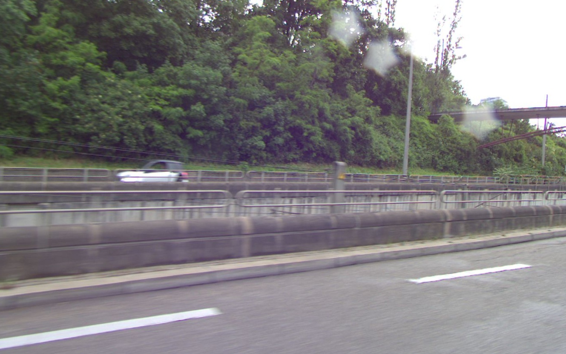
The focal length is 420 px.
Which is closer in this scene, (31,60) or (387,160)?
(31,60)

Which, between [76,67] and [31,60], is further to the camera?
[76,67]

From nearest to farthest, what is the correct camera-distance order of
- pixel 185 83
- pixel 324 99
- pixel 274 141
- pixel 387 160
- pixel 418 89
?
pixel 185 83 → pixel 274 141 → pixel 324 99 → pixel 387 160 → pixel 418 89

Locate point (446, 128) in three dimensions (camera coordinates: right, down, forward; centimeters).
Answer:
(1676, -483, 4304)

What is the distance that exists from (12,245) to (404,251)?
6349 millimetres

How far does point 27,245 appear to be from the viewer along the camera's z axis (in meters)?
5.02

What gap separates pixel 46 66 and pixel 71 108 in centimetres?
253

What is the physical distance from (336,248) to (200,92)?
19881 millimetres

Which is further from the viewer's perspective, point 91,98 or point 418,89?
point 418,89

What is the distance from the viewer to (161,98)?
24.1 meters

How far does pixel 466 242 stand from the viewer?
9.18m

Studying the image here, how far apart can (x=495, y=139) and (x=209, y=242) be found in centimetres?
4620

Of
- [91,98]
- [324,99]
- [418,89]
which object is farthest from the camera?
[418,89]

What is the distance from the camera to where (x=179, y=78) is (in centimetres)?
2518

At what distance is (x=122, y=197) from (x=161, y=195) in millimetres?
1344

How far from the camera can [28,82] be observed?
69.8ft

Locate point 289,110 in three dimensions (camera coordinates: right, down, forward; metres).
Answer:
(0.50, -4.79, 31.56)

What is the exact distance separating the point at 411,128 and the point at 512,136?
1820 cm

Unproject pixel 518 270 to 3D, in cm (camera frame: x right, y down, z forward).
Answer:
(384, 147, 682)

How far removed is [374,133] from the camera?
3581 cm

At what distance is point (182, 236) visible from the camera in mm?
6091

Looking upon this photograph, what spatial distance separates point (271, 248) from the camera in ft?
22.7

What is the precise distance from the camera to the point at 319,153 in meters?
32.9
